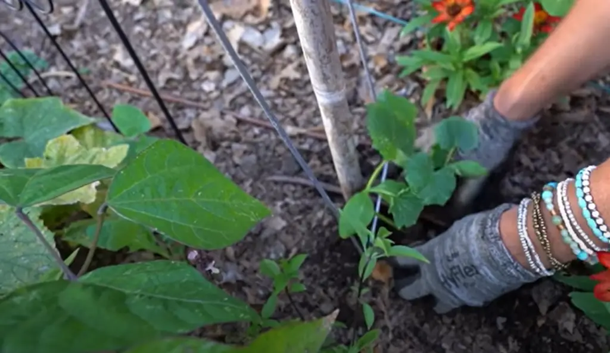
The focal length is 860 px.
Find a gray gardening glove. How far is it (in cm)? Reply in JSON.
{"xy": [463, 265], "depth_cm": 89.3}
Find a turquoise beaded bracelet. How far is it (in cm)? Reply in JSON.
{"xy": [560, 222], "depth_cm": 80.2}
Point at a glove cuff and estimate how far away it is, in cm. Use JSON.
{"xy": [503, 253], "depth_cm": 85.4}
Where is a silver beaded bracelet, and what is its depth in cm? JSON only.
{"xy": [573, 222], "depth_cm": 79.2}
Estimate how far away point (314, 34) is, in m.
0.791
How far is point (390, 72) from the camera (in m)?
1.168
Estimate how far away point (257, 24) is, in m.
1.242
